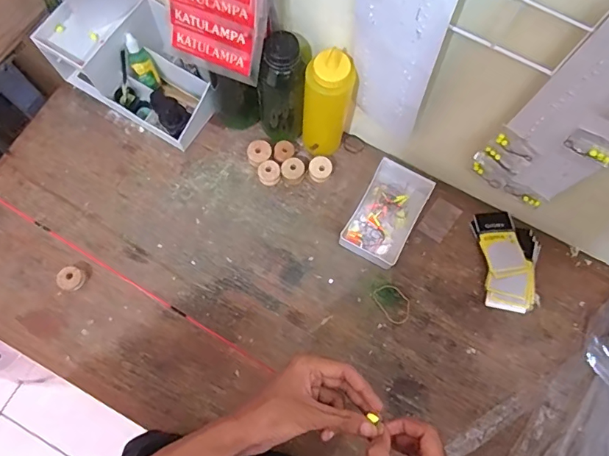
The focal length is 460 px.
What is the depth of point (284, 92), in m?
0.59
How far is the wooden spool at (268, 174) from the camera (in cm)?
67.3
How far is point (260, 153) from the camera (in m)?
0.67
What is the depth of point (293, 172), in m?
0.66
